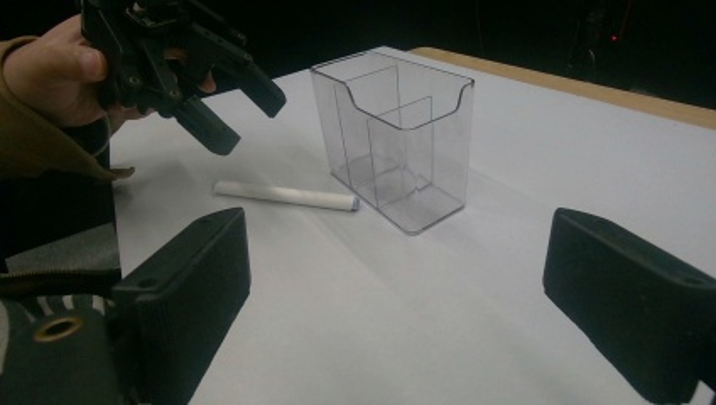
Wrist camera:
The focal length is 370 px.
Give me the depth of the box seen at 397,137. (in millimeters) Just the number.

228

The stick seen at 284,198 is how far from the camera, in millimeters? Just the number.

320

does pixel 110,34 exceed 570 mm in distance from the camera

no

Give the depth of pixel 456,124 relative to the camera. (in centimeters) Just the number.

24

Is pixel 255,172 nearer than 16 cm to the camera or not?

no

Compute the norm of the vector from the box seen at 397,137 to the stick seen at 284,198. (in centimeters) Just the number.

13

